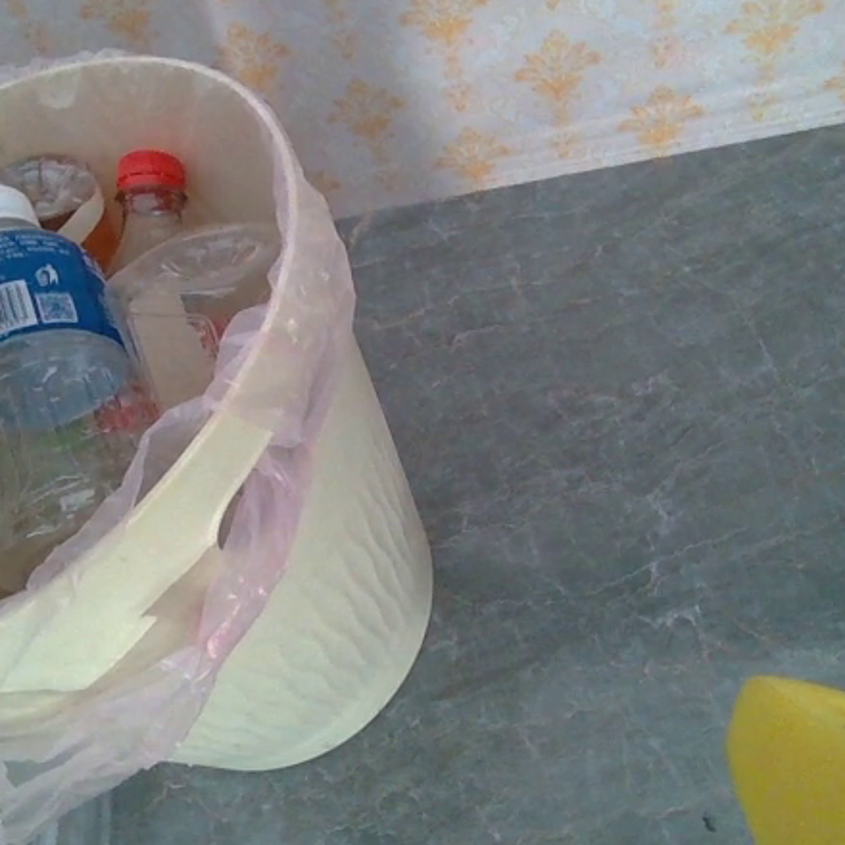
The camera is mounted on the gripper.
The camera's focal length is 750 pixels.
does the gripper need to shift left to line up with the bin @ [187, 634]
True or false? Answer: true
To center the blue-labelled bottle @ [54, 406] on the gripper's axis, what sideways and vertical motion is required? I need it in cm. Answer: left: 9.6 centimeters, down: 2.5 centimeters
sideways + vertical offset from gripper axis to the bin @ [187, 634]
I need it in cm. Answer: left: 5.1 centimeters, down: 8.1 centimeters
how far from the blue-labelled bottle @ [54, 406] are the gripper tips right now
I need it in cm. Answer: roughly 17.8 centimeters
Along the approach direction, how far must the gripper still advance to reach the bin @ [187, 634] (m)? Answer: roughly 0.106 meters
